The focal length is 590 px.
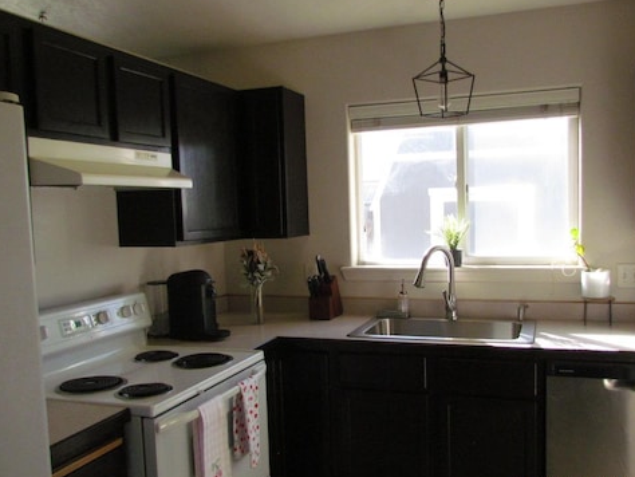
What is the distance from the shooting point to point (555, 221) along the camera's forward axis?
290 centimetres

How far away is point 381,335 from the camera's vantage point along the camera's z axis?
9.06ft

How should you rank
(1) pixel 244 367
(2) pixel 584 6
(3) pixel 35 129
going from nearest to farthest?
(3) pixel 35 129 → (1) pixel 244 367 → (2) pixel 584 6

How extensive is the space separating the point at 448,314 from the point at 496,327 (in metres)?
0.24

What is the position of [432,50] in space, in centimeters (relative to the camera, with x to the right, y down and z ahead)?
(58, -95, 298)

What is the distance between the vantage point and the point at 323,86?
10.5ft

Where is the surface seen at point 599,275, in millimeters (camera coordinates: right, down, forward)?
(1308, 171, 2639)

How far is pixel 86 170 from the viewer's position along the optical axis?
6.45ft

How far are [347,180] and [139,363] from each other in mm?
1465

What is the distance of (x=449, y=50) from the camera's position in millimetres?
2947

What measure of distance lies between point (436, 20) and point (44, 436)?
2.54 metres

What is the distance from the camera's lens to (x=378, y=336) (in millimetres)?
2581

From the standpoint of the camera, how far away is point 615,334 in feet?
8.02

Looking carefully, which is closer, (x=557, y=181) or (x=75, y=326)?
(x=75, y=326)

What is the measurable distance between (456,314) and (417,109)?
42.5 inches

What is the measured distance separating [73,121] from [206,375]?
994 millimetres

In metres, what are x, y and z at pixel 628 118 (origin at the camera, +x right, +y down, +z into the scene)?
(1.46, -0.56, 2.68)

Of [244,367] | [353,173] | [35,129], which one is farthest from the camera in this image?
[353,173]

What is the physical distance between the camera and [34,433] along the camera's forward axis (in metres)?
1.22

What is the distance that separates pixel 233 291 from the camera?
3.50 meters

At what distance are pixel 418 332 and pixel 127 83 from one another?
1.78 metres

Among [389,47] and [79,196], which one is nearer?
[79,196]

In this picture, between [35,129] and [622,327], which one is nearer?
[35,129]
